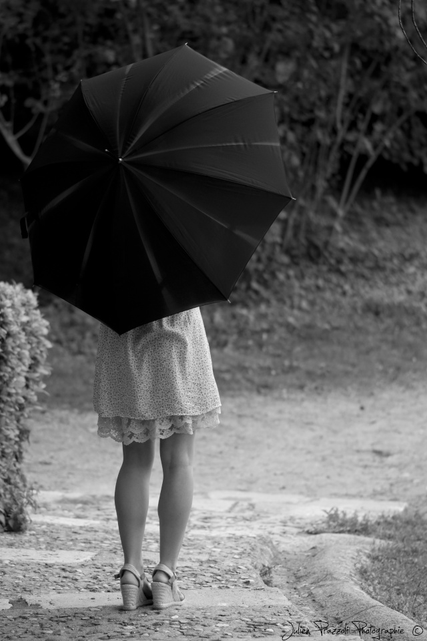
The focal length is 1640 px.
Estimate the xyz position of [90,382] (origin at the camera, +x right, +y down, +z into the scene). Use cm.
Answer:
(-134, 67, 1778)

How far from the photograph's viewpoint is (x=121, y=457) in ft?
44.6

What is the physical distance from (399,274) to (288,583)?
19.4 metres

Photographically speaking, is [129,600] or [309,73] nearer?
[129,600]

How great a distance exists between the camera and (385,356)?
20.0 m

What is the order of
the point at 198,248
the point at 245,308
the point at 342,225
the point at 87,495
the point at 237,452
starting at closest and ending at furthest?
the point at 198,248 < the point at 87,495 < the point at 237,452 < the point at 245,308 < the point at 342,225

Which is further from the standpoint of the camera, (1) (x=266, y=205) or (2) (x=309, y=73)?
(2) (x=309, y=73)

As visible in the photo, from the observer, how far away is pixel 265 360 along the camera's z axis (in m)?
19.7

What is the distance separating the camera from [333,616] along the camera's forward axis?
5973mm

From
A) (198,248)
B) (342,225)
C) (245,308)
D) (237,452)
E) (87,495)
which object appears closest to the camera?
(198,248)

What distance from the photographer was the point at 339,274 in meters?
25.7

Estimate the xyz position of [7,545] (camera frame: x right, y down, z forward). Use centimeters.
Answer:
(-101, 110, 802)

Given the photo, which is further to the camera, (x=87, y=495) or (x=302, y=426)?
(x=302, y=426)

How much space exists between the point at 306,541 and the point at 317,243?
17650 millimetres

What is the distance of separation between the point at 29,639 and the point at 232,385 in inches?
499

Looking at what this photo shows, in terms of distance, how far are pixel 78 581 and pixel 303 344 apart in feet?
47.4

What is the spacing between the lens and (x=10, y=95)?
26859 mm

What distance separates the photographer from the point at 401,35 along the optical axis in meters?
23.4

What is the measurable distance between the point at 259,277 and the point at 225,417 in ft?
29.4

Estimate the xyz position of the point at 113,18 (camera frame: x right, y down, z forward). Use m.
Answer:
(-1.46, -4.38, 23.77)

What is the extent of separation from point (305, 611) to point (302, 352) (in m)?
14.2

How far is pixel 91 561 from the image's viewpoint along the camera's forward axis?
7484 millimetres

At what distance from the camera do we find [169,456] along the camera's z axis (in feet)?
19.5
